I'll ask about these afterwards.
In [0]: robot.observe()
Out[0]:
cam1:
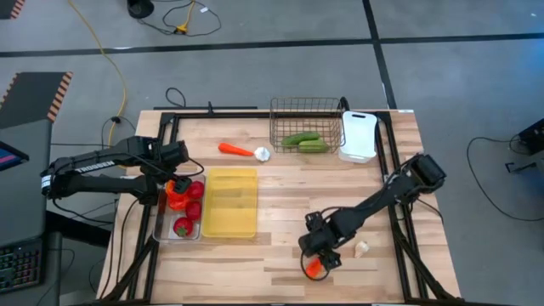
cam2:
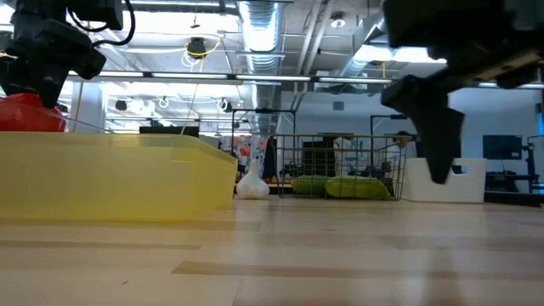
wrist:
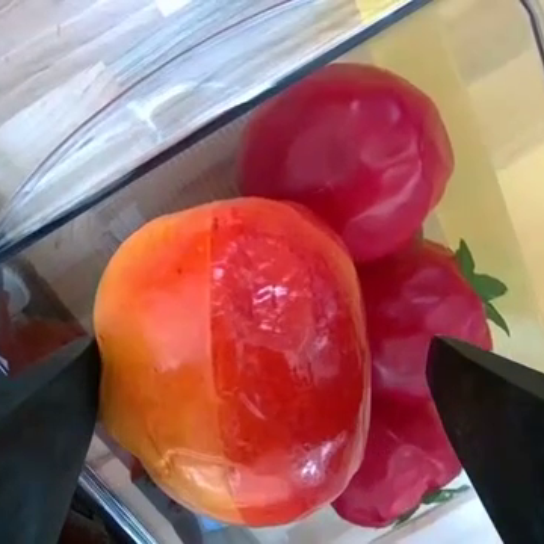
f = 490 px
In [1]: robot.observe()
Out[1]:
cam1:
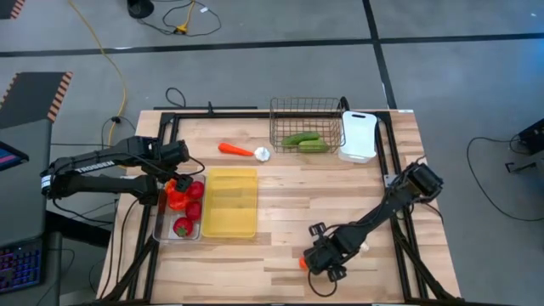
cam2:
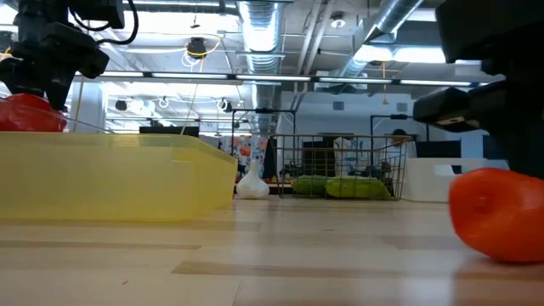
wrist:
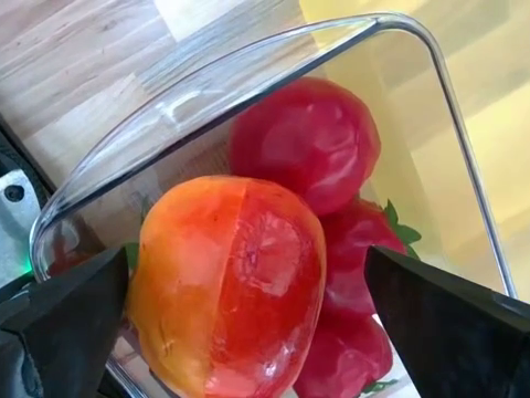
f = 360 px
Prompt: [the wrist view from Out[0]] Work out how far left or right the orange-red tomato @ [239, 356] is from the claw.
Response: left by 0.007 m

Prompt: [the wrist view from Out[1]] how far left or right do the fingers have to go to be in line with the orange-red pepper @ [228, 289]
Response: left by 0.007 m

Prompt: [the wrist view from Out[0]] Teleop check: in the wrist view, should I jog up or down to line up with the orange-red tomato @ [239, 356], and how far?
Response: up by 0.012 m

